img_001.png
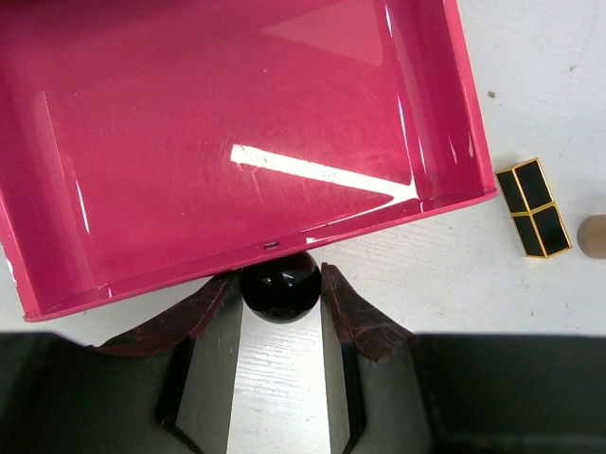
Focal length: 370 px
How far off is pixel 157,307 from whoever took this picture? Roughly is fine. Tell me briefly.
About 28cm from the camera.

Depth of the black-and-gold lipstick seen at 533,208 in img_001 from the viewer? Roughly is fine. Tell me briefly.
Looks like 28cm.

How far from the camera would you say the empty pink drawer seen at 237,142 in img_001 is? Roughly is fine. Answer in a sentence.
It's about 16cm away.

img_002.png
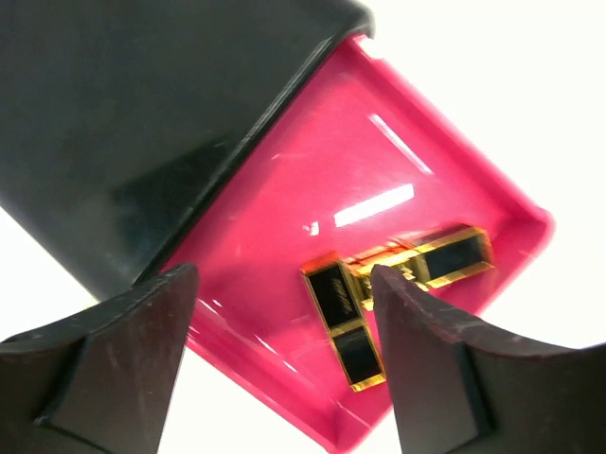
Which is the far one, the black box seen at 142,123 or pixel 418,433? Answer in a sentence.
That would be the black box seen at 142,123.

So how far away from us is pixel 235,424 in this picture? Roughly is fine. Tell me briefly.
Depth: 25cm.

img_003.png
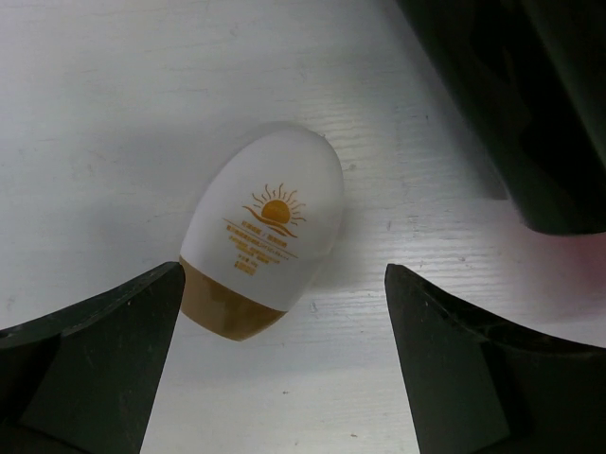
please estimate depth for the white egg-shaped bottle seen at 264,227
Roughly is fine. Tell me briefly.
Around 16cm.

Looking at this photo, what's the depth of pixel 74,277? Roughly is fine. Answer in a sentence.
That's 18cm.

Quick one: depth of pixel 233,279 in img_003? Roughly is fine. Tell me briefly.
About 16cm.

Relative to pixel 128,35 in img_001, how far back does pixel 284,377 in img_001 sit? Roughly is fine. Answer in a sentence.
Pixel 284,377 in img_001 is farther by 14cm.

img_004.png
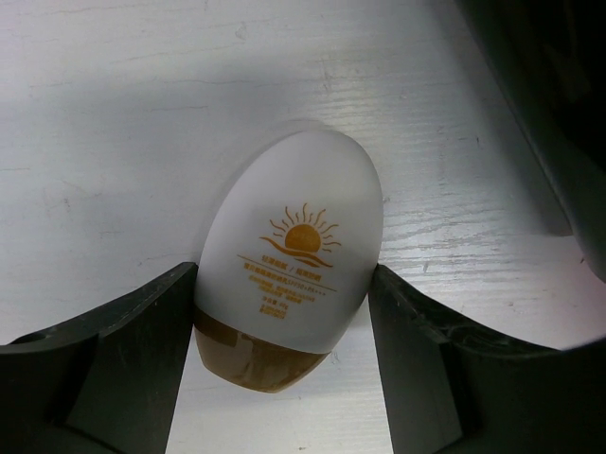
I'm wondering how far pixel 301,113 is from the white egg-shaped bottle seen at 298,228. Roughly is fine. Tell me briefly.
Best guess: 4cm.

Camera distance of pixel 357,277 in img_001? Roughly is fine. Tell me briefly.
Approximately 29cm.

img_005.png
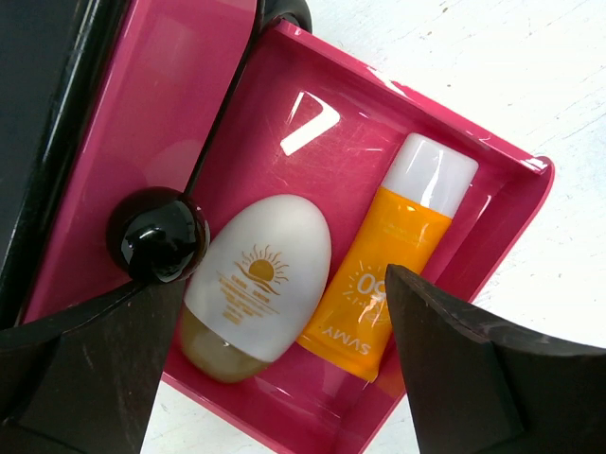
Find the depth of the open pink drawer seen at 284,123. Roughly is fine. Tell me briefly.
About 18cm.

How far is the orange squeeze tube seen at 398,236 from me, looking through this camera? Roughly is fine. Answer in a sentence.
It's about 16cm away.

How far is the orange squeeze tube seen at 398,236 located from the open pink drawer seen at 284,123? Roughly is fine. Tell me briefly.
Roughly 8cm.

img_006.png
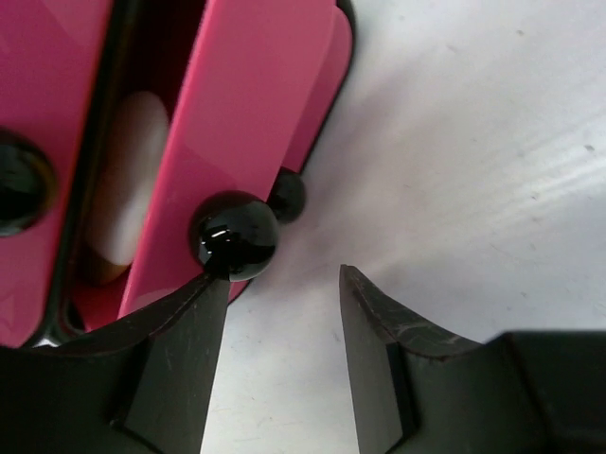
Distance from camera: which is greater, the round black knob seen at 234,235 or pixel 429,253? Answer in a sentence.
It would be pixel 429,253.

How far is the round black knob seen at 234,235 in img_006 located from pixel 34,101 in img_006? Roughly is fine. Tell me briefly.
Somewhere around 7cm.

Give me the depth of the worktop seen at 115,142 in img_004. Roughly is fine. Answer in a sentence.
Its depth is about 14cm.

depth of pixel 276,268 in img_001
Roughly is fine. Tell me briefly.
Roughly 14cm.

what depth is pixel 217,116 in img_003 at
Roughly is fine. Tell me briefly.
About 17cm from the camera.

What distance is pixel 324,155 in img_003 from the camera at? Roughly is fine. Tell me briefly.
16cm or so.

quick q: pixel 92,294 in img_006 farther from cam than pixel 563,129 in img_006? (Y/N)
Y

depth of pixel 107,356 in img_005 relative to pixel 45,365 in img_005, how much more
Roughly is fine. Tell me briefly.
By about 2cm.

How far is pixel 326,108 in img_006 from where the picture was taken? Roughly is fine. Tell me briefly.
Looks like 20cm.

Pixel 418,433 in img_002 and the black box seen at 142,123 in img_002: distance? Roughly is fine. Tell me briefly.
Estimated: 16cm.

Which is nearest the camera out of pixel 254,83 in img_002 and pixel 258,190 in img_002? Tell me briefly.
pixel 254,83 in img_002

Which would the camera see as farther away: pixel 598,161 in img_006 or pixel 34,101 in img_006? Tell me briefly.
Pixel 598,161 in img_006, by depth.

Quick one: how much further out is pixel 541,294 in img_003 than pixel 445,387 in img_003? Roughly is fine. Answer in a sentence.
Depth difference is 10cm.

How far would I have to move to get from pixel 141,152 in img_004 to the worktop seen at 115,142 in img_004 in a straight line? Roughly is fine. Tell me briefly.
1cm

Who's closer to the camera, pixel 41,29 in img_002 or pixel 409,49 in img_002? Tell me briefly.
Should be pixel 41,29 in img_002.

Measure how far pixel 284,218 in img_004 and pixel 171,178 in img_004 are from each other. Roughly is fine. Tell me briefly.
Estimated: 5cm.

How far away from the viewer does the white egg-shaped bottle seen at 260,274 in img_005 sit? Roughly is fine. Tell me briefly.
17cm or so.

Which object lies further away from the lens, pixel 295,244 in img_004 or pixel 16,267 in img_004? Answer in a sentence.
Pixel 16,267 in img_004 is more distant.

